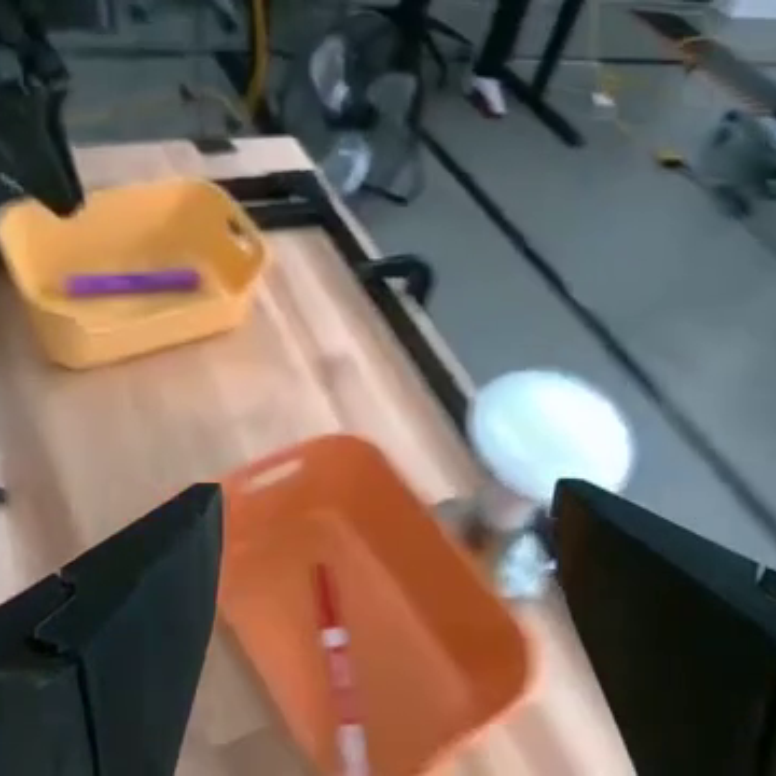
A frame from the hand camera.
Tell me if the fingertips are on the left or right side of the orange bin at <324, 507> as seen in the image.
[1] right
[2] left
1
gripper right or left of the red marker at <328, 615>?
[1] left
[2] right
2
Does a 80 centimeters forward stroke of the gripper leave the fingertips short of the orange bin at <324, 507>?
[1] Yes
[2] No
2
